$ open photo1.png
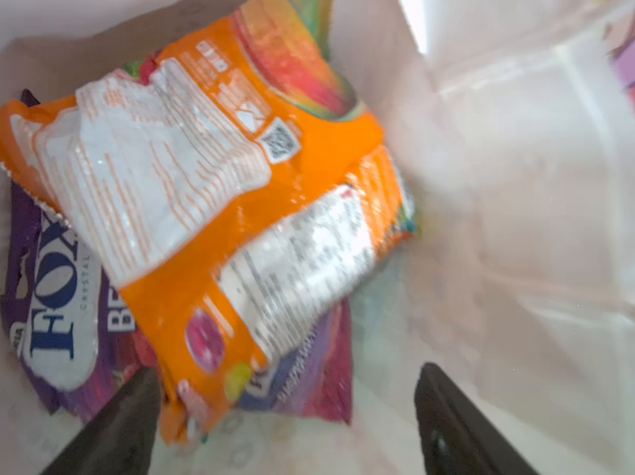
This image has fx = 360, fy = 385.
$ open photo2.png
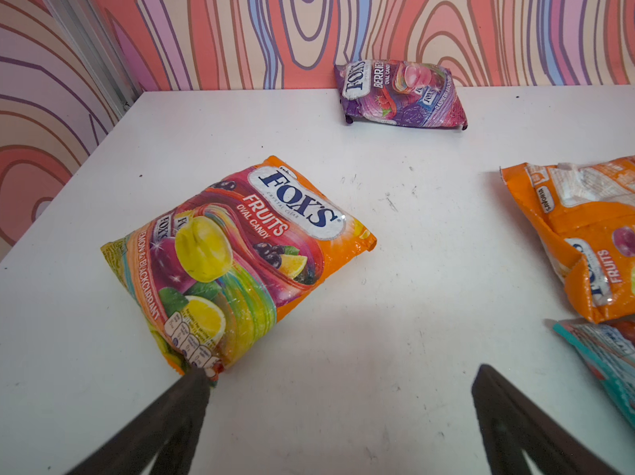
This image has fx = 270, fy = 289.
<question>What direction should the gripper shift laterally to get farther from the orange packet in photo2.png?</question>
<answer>Left</answer>
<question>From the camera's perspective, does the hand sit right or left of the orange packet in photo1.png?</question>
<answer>Right</answer>
